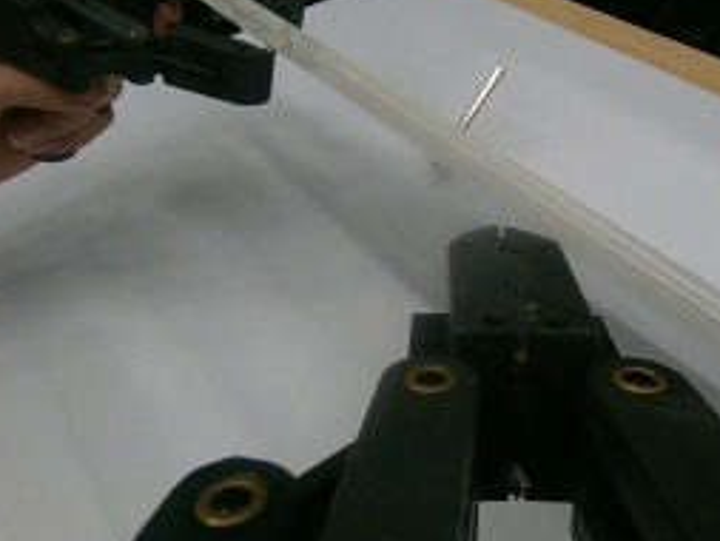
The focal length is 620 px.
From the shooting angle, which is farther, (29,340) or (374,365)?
(29,340)

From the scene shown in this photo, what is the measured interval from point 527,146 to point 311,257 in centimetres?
15.7

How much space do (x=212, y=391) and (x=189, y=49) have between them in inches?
5.95

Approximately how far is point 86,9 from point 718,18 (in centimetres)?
159.4

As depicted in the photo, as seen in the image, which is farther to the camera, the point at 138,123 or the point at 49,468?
the point at 138,123

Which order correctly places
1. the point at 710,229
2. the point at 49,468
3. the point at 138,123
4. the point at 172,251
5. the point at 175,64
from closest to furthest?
the point at 175,64, the point at 49,468, the point at 710,229, the point at 172,251, the point at 138,123

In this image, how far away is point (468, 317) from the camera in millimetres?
83

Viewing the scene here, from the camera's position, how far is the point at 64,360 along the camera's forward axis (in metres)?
0.324

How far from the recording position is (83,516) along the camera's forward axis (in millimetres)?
266

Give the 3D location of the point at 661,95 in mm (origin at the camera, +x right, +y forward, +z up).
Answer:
(209, 404, 122)

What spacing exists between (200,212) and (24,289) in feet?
0.332

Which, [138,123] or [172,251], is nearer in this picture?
[172,251]

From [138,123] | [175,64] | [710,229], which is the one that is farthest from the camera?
[138,123]

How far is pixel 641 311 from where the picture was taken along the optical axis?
289 millimetres

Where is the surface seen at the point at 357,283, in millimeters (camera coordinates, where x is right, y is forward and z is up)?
(0, 328, -7)

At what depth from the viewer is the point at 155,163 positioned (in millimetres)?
428

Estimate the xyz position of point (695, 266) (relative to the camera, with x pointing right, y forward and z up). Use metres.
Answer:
(0.174, 0.301, 0.002)

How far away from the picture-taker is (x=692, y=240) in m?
0.313

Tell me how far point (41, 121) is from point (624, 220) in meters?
0.289

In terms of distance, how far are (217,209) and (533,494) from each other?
33.0 cm

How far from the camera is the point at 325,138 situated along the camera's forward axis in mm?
422

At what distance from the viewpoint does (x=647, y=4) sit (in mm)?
1358

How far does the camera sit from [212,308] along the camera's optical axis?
33.1 centimetres
